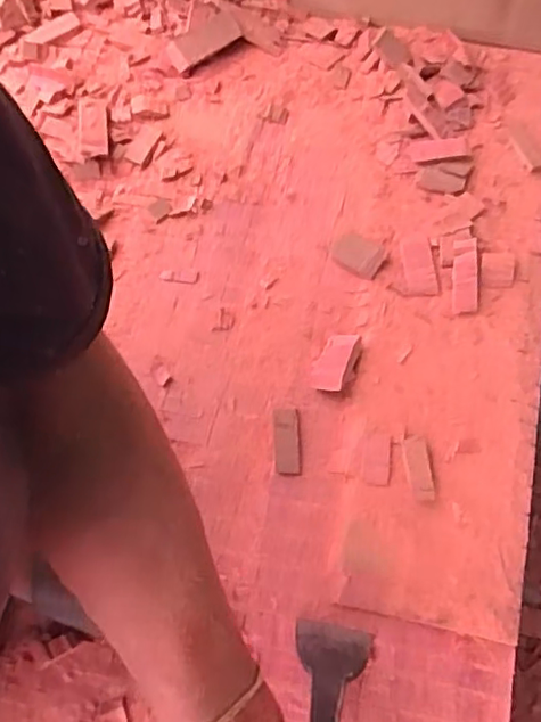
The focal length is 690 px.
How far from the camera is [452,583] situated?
1.546 feet

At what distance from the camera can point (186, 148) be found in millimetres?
645

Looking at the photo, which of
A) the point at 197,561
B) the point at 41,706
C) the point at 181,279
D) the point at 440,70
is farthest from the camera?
the point at 440,70

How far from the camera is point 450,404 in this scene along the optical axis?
1.732ft

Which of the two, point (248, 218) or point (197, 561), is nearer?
point (197, 561)

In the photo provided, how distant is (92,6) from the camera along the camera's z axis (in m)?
0.728

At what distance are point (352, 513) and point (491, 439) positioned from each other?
4.73 inches

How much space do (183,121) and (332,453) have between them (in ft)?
1.168

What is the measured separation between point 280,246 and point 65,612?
338 millimetres

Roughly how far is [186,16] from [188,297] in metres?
0.312

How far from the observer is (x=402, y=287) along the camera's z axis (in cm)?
57.3

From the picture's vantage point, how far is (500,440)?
20.34 inches

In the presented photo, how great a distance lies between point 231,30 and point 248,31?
0.022 metres

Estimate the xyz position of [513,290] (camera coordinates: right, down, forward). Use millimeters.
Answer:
(200, -58, 565)

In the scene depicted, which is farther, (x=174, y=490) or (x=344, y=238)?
(x=344, y=238)

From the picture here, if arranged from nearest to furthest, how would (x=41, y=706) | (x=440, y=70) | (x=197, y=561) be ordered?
(x=197, y=561)
(x=41, y=706)
(x=440, y=70)

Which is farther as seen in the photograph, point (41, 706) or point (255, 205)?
point (255, 205)

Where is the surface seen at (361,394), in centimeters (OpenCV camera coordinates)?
(7.1, 2.6, 54.0)

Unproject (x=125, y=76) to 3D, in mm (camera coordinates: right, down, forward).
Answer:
(-143, -280, 688)

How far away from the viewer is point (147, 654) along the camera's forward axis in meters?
0.299

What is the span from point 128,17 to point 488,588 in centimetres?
64.3

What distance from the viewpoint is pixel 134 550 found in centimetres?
30.0

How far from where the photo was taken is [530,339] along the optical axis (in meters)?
0.549
